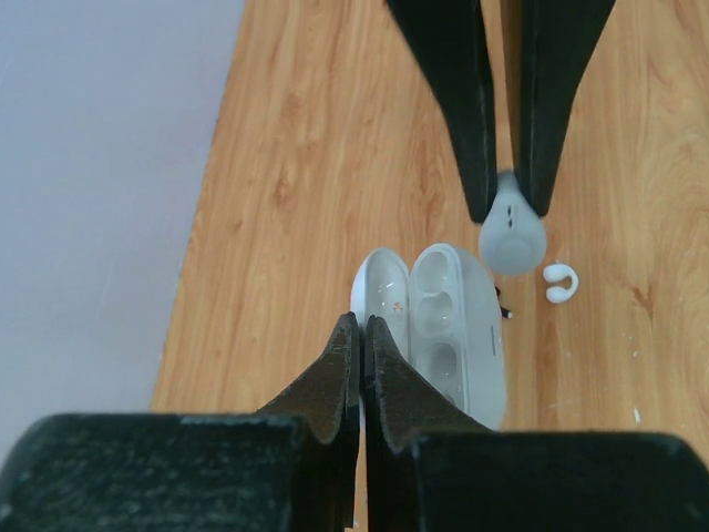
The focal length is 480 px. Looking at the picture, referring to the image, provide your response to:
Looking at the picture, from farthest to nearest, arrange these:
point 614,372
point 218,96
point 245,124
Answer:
point 218,96 > point 245,124 > point 614,372

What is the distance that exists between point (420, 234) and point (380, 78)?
0.201m

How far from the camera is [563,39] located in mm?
79

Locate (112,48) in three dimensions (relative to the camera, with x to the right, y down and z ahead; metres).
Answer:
(-0.278, -0.251, 0.558)

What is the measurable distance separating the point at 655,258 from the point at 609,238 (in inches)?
1.26

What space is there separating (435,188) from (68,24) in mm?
432

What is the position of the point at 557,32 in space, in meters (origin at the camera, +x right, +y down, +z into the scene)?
(0.034, -0.039, 0.078)

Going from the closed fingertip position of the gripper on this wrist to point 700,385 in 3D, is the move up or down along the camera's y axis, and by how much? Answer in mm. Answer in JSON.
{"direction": "down", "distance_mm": 52}

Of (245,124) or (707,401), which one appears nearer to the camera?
(707,401)

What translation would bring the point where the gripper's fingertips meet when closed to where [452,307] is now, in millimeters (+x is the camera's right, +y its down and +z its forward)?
(28, -6, 2)

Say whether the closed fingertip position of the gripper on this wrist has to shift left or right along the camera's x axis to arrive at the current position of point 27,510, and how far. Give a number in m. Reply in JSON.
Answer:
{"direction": "left", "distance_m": 0.024}

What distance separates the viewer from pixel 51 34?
1.654ft

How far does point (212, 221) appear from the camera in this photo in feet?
1.977

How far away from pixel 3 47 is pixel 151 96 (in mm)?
154

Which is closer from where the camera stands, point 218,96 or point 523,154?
point 523,154

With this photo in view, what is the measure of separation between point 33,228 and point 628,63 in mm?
552

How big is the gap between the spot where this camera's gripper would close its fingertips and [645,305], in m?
0.244

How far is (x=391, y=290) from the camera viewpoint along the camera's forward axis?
15.7 cm

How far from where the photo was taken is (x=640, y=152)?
339 mm

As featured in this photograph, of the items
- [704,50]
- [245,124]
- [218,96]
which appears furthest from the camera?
[218,96]

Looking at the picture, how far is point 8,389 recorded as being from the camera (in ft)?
1.460

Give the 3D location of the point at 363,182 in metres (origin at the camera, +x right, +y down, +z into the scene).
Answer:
(0.010, -0.084, 0.481)

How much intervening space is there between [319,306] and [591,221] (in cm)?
24.8

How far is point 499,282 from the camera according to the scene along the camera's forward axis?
0.368m

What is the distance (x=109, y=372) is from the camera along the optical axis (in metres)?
0.522

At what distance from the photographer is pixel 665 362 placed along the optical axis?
290mm

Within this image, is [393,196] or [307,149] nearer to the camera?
[393,196]
